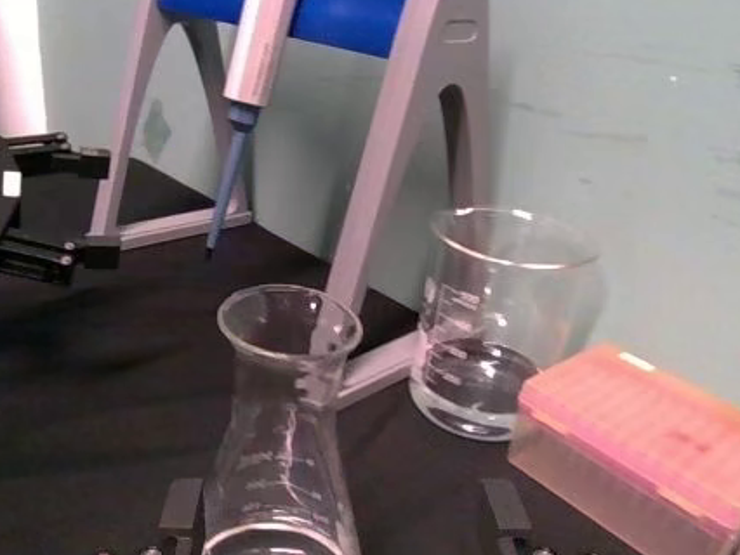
Query: please estimate depth for point (598, 208)
Answer in a sentence.
Result: The distance between the camera and point (598, 208) comes out to 429 mm.
Query: point (14, 411) further than 200 mm from cam
(yes/no)
Result: Yes
Query: Point (112, 219) — depth? Tell me briefly.
Result: Looking through the camera, point (112, 219) is about 571 mm away.
Query: I need to know: is point (422, 437) over 600 mm from the camera? (yes/no)
Result: No
Query: Not the pixel distance, the real one: how far is point (422, 437) from point (678, 319)? Tell me briefly.
Result: As the crow flies, point (422, 437) to point (678, 319) is 162 mm.
Query: I'm wondering how far point (112, 219) is from point (219, 427). Answer in a sentence.
Result: The real-world distance between point (219, 427) and point (112, 219) is approximately 263 mm.
Query: From where this photo was taken, how far away is point (219, 427)? Answer in a sentence.
Result: Seen from the camera, point (219, 427) lies at a depth of 391 mm.
Query: From where this photo was taken, how far away is point (678, 319)? Tell me briefly.
Result: Point (678, 319) has a depth from the camera of 409 mm.
